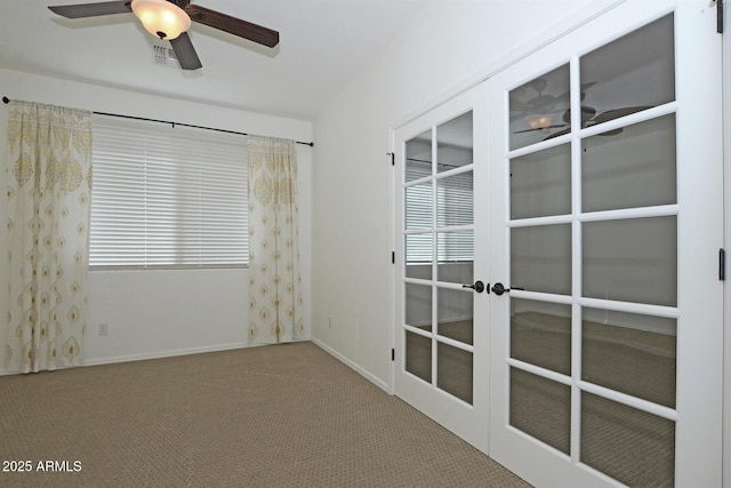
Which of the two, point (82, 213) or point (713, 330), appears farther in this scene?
point (82, 213)

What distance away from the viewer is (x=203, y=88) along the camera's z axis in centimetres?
373

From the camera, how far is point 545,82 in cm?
178

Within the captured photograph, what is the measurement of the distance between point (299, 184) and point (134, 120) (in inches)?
74.0

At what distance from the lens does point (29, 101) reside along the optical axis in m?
3.42

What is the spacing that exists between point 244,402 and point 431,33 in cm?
298

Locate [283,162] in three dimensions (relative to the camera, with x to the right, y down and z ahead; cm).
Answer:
(-101, -101, 446)

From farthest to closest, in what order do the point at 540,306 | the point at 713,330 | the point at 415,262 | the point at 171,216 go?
the point at 171,216, the point at 415,262, the point at 540,306, the point at 713,330

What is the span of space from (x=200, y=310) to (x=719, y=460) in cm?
420

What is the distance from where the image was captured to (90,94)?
12.0 ft

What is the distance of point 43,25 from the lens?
2713 millimetres

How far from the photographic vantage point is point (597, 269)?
1548 mm

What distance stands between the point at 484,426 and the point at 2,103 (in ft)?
15.9

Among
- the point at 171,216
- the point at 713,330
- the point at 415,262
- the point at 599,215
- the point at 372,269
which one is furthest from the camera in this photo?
the point at 171,216

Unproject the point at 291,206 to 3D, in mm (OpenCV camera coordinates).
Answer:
(-917, -469, 4480)

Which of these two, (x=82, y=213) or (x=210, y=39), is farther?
(x=82, y=213)

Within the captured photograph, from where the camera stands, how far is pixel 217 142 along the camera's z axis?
4.22 metres

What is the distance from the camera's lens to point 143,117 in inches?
152

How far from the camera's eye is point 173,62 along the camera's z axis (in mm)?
3178

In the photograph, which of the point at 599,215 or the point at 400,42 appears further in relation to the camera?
the point at 400,42

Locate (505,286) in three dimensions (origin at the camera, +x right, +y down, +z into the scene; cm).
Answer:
(75, 23, 193)

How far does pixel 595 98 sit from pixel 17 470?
11.0ft

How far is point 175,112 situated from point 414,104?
2.85 metres
